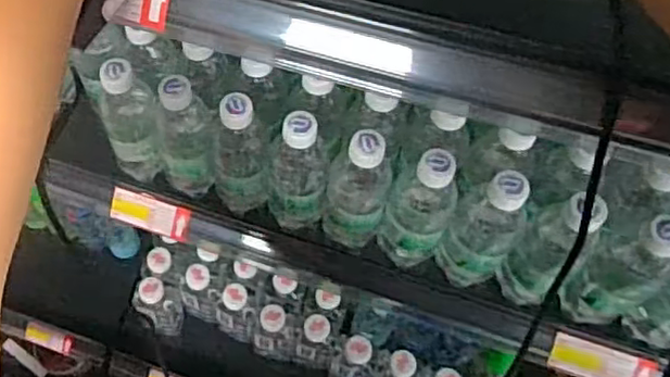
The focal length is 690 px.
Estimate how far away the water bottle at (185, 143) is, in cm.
70.2
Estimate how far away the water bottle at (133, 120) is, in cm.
71.3
